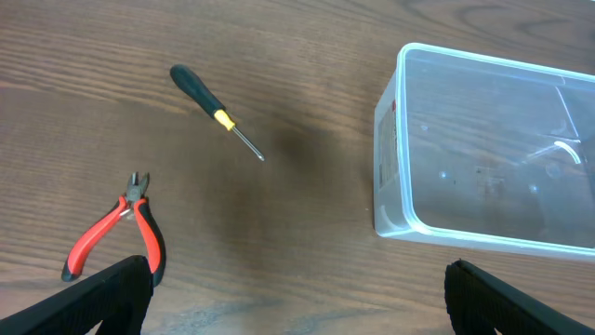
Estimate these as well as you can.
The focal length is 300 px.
(1) Give me the range from the camera to the spot at (x=450, y=83). (Unit: millimeters) A rough figure will do.
Solution: 334 mm.
(2) How far off is the spot at (x=318, y=248) from whoever took this picture in millimeters? A rough figure will do.
Solution: 304 mm.
(3) How far into the scene is the spot at (x=579, y=145), counting from the camera in millimeters? A rough figure will do.
Solution: 401 mm.
(4) Q: distance between the spot at (x=450, y=83) and the spot at (x=318, y=248) in millimeters? A rough figure will do.
Solution: 232 mm.
(5) Tell me how far into the scene the spot at (x=327, y=62) sits, measured from the camera. (Unit: millimeters) A rough figure will do.
Solution: 393 mm.
